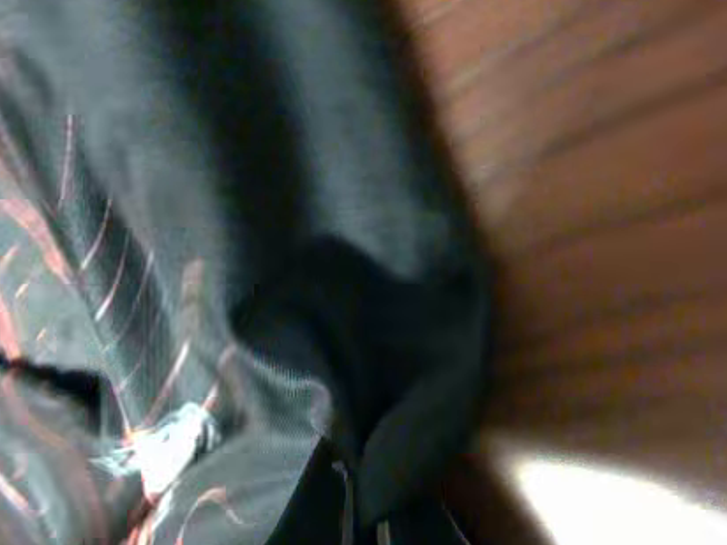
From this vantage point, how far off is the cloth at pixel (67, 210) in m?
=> 0.138
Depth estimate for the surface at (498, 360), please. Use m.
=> 0.083
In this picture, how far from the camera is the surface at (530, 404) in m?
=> 0.082
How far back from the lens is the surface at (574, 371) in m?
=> 0.076
